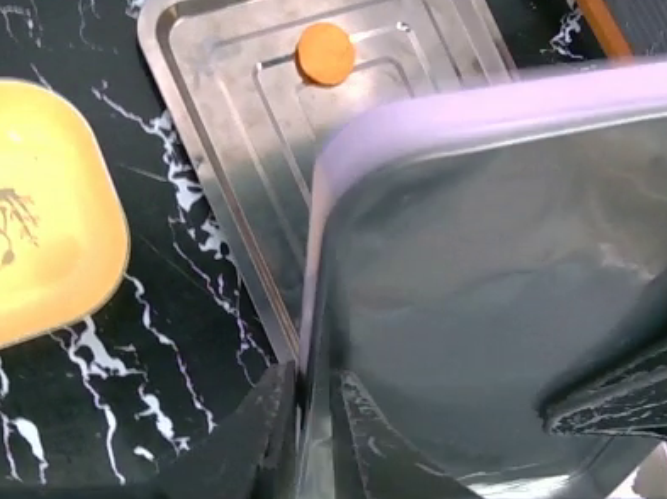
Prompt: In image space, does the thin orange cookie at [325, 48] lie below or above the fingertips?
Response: Above

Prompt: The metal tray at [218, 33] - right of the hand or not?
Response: No

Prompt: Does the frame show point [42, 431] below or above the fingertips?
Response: Below

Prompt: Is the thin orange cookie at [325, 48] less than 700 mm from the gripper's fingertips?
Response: Yes

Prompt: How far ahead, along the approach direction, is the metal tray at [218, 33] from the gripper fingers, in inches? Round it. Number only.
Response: 13

